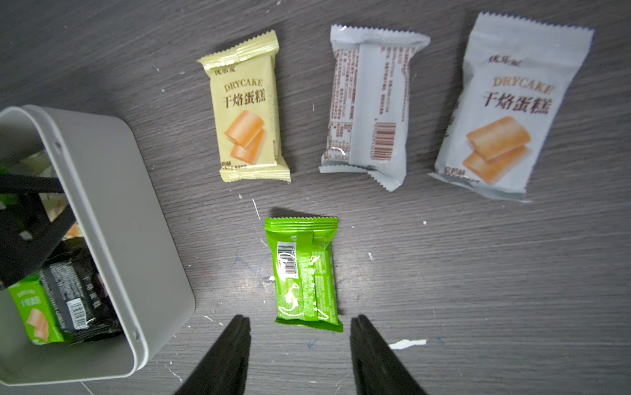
1. Up or down relative to the camera picture to get the arm pointing at the pale yellow packet near (240, 69)?
up
2. For alignment with the green packet near (299, 237), what lateral step should the arm take? Give it in mm.
left 7
3. Does the pale yellow packet near (240, 69) appear on the left or right relative to the tool tip?
left
4. How far is the pale yellow packet near (240, 69) in front of your fingers, counting only the gripper's forward direction? Give it in mm. Leave out the unit.
102
